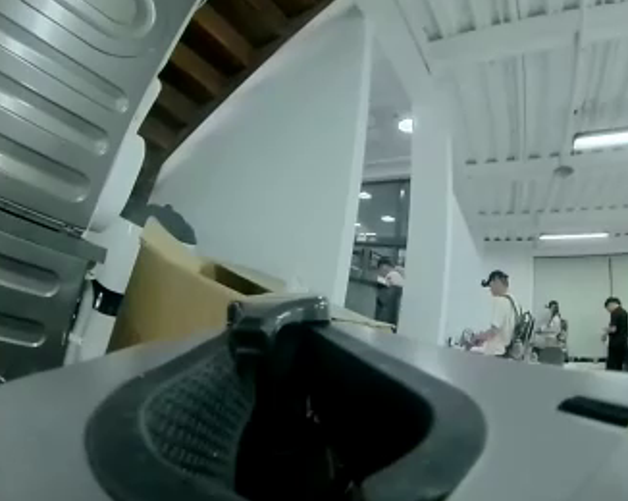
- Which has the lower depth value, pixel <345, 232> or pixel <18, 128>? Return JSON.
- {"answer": "pixel <18, 128>"}
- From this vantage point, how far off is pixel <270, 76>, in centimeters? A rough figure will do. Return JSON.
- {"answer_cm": 162}
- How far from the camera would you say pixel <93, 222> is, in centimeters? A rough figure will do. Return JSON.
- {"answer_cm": 47}
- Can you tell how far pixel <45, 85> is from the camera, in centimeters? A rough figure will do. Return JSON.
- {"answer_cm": 31}
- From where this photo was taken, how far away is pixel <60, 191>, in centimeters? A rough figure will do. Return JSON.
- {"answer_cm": 38}
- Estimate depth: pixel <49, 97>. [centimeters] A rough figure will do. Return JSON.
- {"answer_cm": 32}
